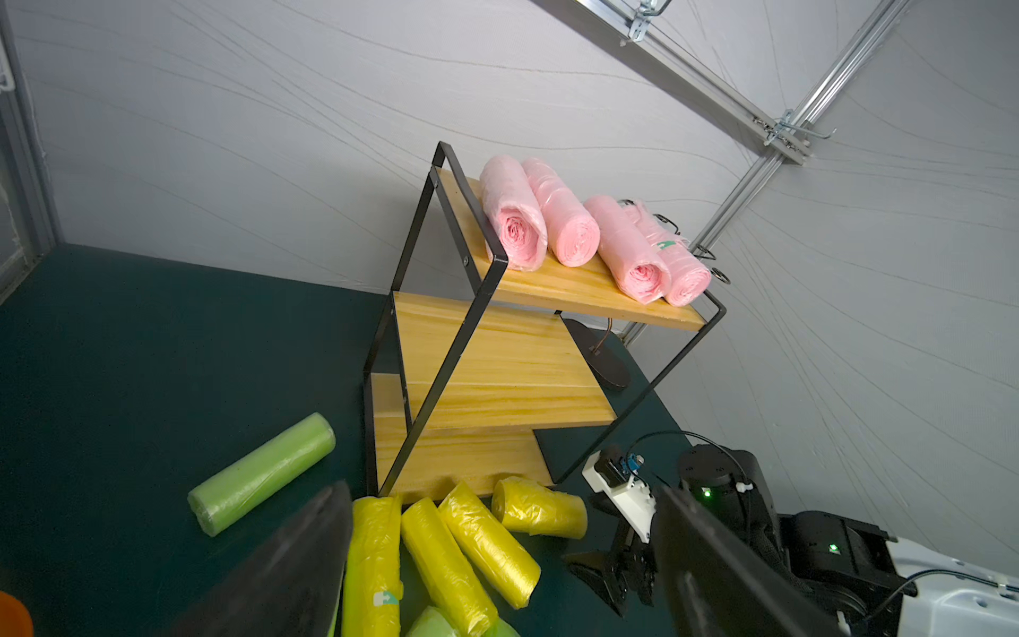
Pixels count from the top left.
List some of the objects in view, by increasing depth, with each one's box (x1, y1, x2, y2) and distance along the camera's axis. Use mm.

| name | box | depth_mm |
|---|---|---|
| pink plastic bag roll | [480, 155, 548, 271] | 266 |
| pink plastic bag roll | [522, 158, 600, 267] | 324 |
| yellow plastic bag roll | [341, 496, 403, 637] | 345 |
| green plastic bag roll | [187, 412, 335, 537] | 353 |
| pink plastic bag roll | [584, 195, 671, 305] | 353 |
| pink plastic bag roll | [624, 200, 712, 306] | 373 |
| yellow plastic bag roll | [401, 499, 498, 637] | 374 |
| wooden shelf rack | [364, 142, 725, 501] | 400 |
| yellow plastic bag roll | [438, 481, 540, 609] | 410 |
| yellow plastic bag roll | [491, 476, 587, 539] | 476 |

